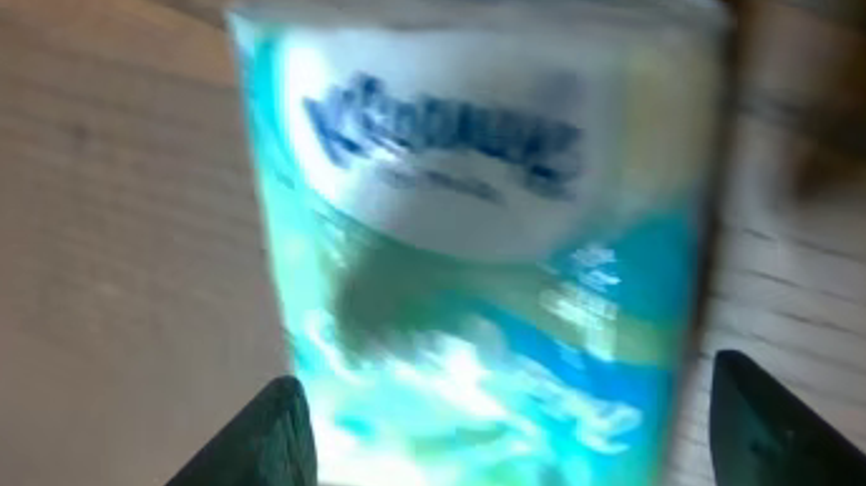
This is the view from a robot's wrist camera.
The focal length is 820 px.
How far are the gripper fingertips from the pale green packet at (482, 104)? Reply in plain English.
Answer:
Right now, the pale green packet at (482, 104) is 40 millimetres from the gripper tips.
